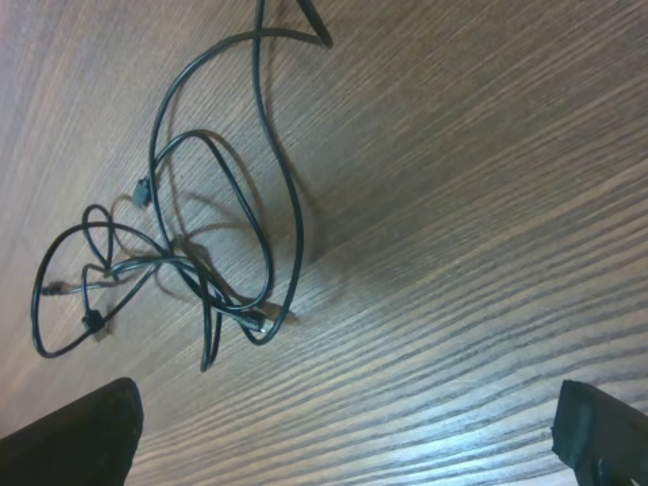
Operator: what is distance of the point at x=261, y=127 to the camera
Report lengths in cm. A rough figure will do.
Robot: 23 centimeters
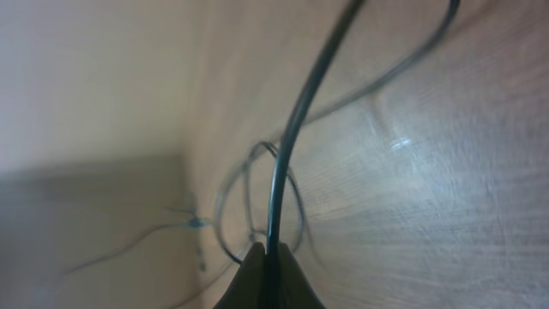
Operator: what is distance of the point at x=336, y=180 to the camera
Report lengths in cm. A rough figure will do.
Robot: 20 centimeters
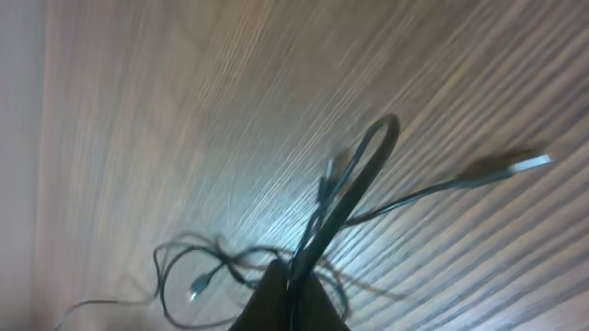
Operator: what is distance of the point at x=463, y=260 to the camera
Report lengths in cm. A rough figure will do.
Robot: 16 centimeters
